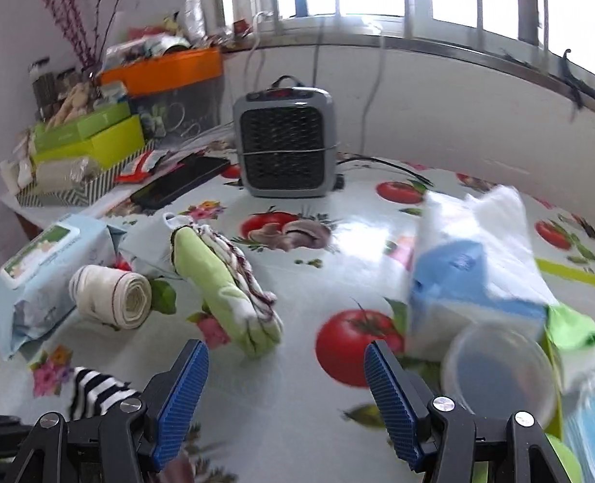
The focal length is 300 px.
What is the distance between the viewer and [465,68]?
16.55 inches

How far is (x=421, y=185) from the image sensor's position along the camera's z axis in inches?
15.96

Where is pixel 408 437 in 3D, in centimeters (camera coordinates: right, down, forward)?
(3.2, 5.3, 6.5)

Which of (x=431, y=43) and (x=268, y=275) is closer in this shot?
(x=268, y=275)

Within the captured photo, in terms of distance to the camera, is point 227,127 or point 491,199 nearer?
point 491,199

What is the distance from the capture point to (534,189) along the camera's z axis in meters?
0.460

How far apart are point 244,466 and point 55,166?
545 mm

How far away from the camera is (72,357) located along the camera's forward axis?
183 millimetres

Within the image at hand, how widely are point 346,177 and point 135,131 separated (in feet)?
1.447

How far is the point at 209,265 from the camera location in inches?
7.41

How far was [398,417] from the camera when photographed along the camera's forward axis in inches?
2.95

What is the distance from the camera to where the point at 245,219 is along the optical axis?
0.333 meters

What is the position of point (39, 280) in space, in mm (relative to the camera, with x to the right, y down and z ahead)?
(-222, 27, 184)

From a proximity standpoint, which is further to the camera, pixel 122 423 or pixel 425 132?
pixel 425 132

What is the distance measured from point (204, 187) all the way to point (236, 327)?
30.0 centimetres

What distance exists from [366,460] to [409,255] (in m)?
0.193

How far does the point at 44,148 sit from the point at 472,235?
74.2 cm

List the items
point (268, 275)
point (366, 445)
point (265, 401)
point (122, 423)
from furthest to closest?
point (268, 275) → point (265, 401) → point (366, 445) → point (122, 423)

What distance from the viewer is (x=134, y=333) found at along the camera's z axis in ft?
0.681

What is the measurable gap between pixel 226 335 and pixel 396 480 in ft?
0.502

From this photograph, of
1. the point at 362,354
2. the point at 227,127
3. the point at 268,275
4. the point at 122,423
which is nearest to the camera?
the point at 122,423

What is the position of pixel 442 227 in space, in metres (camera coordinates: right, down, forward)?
(0.105, -0.012, 0.198)

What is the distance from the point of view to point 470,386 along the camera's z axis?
0.354 ft
